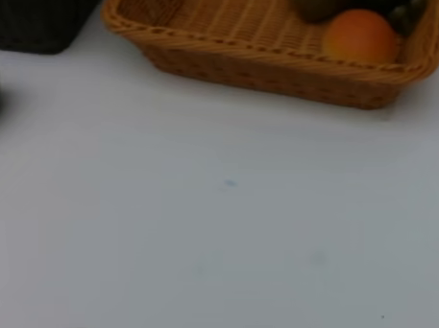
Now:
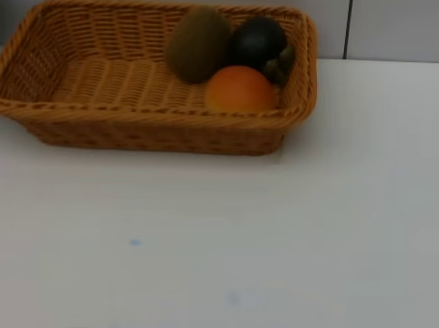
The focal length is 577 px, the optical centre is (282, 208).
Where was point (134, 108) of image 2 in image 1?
[249, 45]
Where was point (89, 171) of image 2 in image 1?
[197, 103]
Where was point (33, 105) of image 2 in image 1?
[152, 29]
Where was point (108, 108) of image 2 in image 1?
[224, 42]
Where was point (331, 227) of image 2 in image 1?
[435, 199]
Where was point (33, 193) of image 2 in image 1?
[141, 117]
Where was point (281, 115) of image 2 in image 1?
[402, 70]
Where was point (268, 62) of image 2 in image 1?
[396, 9]
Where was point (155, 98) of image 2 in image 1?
[271, 35]
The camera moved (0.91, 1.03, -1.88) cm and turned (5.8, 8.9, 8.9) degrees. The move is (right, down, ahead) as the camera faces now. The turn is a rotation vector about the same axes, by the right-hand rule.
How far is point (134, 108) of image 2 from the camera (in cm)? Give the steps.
Same point in image 1: (249, 45)
Lens distortion: small
With the camera's turn undone = (249, 45) rotated by (-5.8, -8.9, -8.9) degrees = (139, 117)
Parallax in y = 117 - 108 = 9 px, too small to triangulate
Estimated depth ≈ 51.6 cm
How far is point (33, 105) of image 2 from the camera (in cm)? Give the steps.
Same point in image 1: (152, 29)
Lens distortion: small
With the camera's turn undone = (152, 29) rotated by (-5.8, -8.9, -8.9) degrees = (35, 113)
Parallax in y = 113 - 105 = 8 px, too small to triangulate
Estimated depth ≈ 52.2 cm
